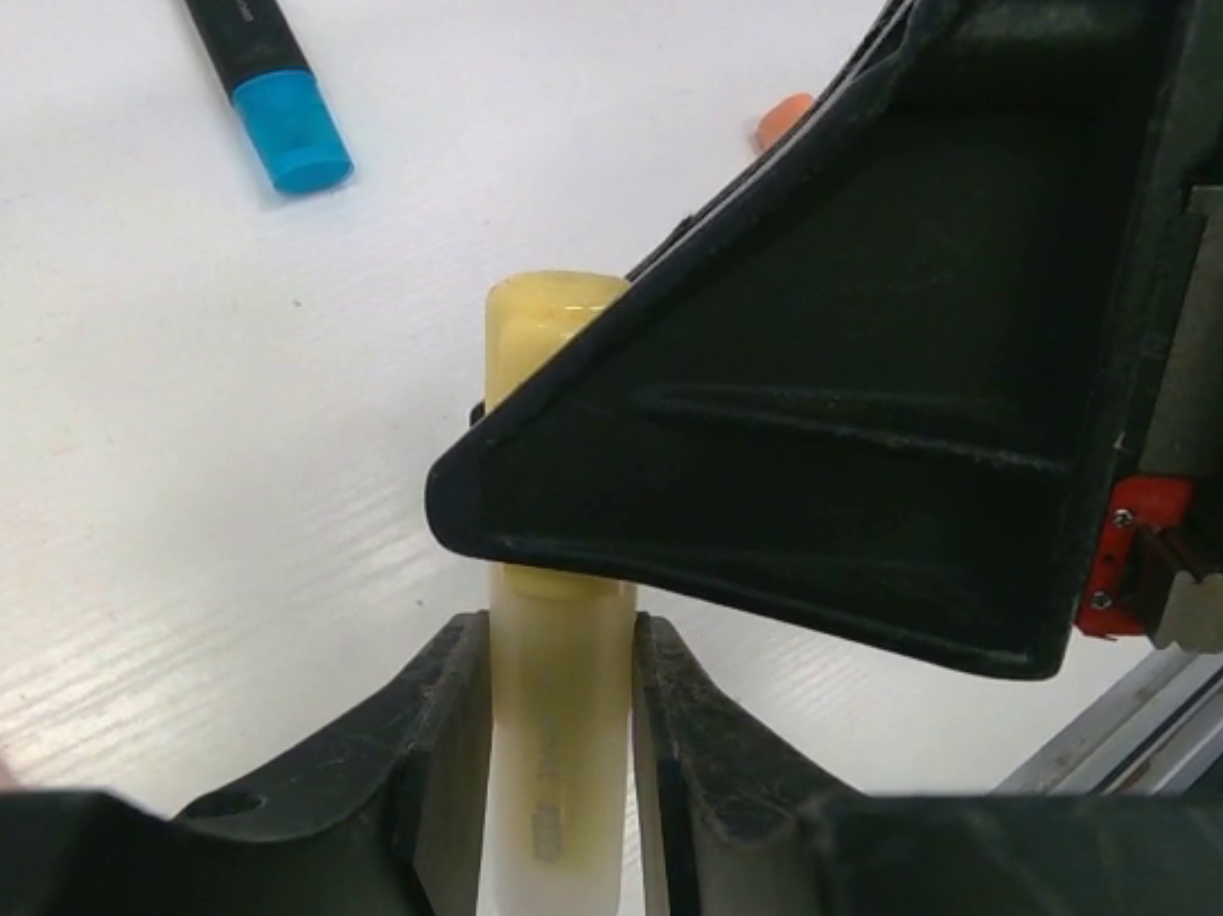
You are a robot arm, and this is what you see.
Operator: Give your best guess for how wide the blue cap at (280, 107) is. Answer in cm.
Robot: The span of the blue cap at (280, 107) from edge to edge is 2.4 cm.
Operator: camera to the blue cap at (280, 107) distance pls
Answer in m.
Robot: From the lens, the blue cap at (280, 107) is about 0.265 m away.
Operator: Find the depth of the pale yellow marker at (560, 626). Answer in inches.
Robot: Along the camera's viewing axis, the pale yellow marker at (560, 626) is 5.2 in out.
